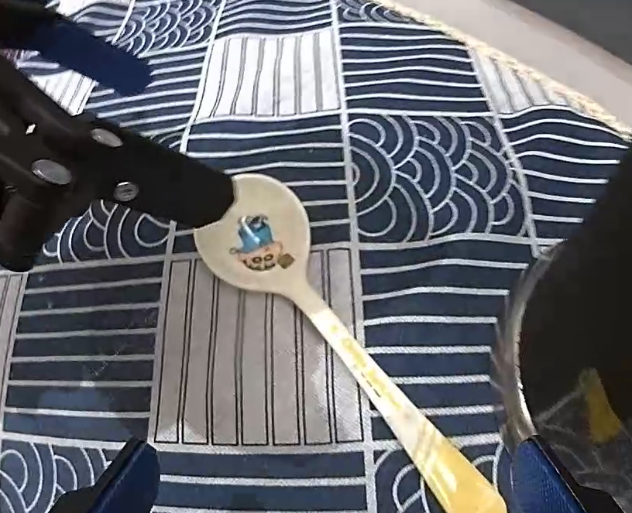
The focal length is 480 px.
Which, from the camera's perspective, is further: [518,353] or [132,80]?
[132,80]

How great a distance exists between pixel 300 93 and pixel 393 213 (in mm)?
87

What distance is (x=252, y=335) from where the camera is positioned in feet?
0.55

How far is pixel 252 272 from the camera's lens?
0.582 ft

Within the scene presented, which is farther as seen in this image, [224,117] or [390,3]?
[390,3]

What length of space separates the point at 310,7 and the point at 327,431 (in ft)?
0.83

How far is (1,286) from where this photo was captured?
0.19m

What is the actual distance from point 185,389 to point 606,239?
13.9cm

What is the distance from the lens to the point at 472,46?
245mm

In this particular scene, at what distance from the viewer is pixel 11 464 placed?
148 mm

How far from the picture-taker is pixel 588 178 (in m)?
0.19

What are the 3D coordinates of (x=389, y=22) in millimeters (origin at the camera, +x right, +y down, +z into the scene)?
(42, -142, 259)

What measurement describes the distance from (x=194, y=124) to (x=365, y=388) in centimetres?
15.2

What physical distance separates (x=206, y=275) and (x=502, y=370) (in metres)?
0.12

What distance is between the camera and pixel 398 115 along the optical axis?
0.22 metres

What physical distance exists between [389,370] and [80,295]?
0.422 ft

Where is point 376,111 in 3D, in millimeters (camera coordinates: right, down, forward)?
(28, -70, 220)

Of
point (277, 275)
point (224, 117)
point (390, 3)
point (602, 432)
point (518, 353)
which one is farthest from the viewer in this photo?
point (390, 3)

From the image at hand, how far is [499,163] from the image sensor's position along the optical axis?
199mm

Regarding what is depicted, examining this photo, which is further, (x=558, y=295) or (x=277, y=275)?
(x=277, y=275)

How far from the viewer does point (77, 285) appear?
0.19 metres

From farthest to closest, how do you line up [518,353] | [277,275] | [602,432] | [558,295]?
[277,275] > [518,353] > [558,295] > [602,432]

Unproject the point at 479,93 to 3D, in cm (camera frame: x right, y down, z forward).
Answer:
(8.2, -8.5, 22.4)
